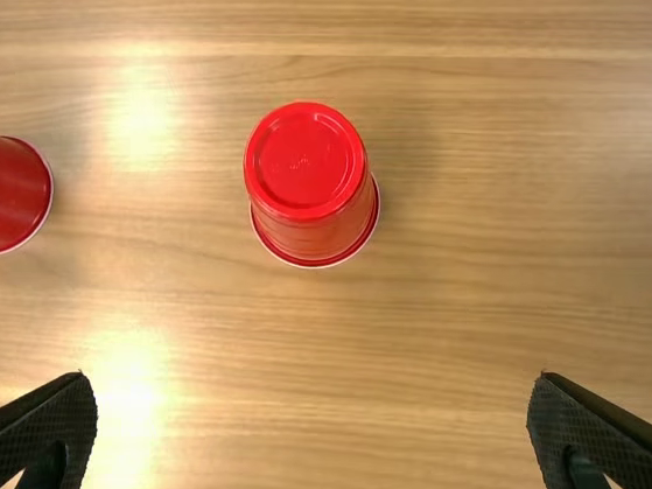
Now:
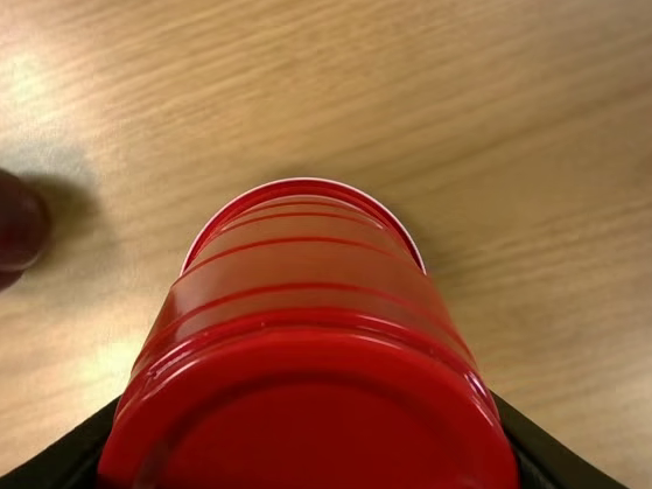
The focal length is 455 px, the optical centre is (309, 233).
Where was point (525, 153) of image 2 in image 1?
[625, 266]
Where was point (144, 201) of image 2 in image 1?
[408, 213]
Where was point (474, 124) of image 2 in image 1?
[601, 240]
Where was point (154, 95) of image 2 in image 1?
[434, 161]
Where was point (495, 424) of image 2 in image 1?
on the gripper
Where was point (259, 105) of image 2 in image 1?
[489, 187]
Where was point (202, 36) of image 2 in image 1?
[471, 142]
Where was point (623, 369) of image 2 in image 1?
[649, 409]
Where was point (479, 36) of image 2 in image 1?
[618, 196]
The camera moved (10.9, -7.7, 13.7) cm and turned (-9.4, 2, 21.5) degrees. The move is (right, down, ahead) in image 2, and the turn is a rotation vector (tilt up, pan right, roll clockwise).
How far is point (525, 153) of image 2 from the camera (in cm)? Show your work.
Match in image 1: (625, 266)
Lens distortion: small
Corrected for the turn = (625, 266) rotated by (9.4, -2, -21.5) degrees = (585, 78)
Parallax in y = 78 - 153 = -75 px
Pixels from centre = 78 - 233 = -155 px
Depth = (focal length · move down - pixels from centre · move ahead) / parallax = (455 · (-7.7) - (-155) · 13.7) / (-75) = (-3503.5 - (-2123.5)) / (-75) = -1380 / (-75) = 18.4 cm
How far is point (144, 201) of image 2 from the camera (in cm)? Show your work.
Match in image 1: (408, 213)
Lens distortion: small
Corrected for the turn = (408, 213) rotated by (9.4, -2, -21.5) degrees = (366, 106)
Parallax in x = 366 - 144 = 222 px
Pixels from centre = 366 - 309 = 57 px
Depth = (focal length · move right - pixels from centre · move ahead) / parallax = (455 · 10.9 - 57 · 13.7) / 222 = (4959.5 - 780.9) / 222 = 4178.6 / 222 = 18.8 cm
